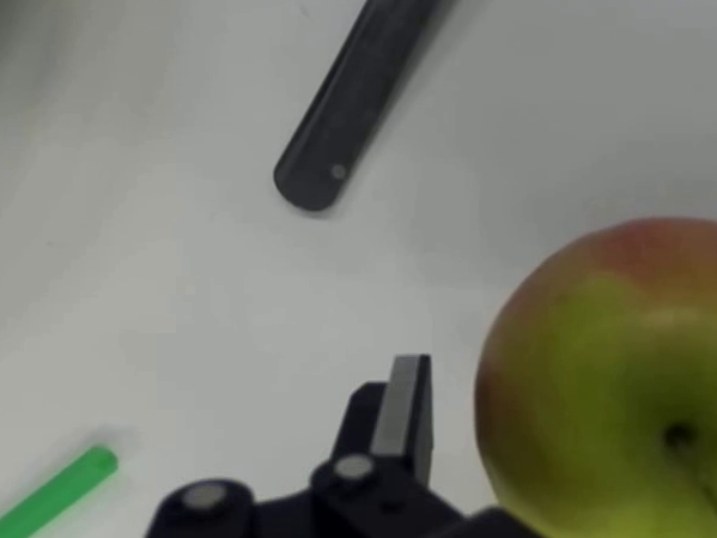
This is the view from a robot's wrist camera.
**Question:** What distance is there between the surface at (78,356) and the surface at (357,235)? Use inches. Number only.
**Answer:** 3.0

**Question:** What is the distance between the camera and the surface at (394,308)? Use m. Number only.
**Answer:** 0.190

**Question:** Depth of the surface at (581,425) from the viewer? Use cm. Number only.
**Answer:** 12.6

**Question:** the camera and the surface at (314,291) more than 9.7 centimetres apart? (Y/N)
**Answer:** Y.

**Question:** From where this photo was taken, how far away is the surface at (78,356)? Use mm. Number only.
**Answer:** 214

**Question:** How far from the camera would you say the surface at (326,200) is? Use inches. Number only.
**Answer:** 7.4

